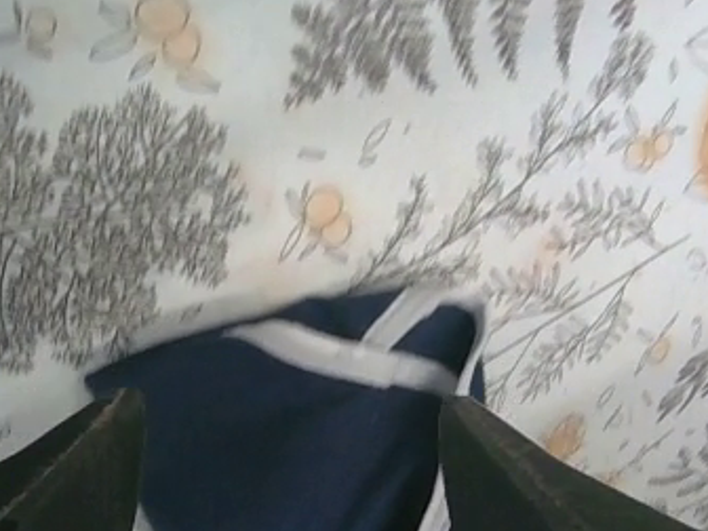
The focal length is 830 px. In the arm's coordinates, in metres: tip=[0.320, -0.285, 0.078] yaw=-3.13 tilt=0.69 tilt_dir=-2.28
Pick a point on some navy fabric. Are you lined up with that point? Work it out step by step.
Navy fabric: pixel (287, 477)
Where the gripper would land if it went straight down: (179, 310)
Gap right in the picture ≈ 0.022 m
Gap up in the picture ≈ -0.046 m
Picture right, in the arm's axes = (cos(yaw), sin(yaw)) = (cos(-3.13), sin(-3.13)) = (-1.000, -0.012)
Picture up, in the arm's axes = (-sin(yaw), cos(yaw)) = (0.012, -1.000)
Move = gap right · picture right + gap up · picture up = 0.022 · (-1.000, -0.012) + (-0.046) · (0.012, -1.000) = (-0.023, 0.046) m
New position = tip + move = (0.320, -0.285) + (-0.023, 0.046) = (0.297, -0.239) m
Length of the move = √((-0.023)² + 0.046²) = 0.051 m
Lined up (within 0.02 m)? 0.051 ≥ 0.02, so no
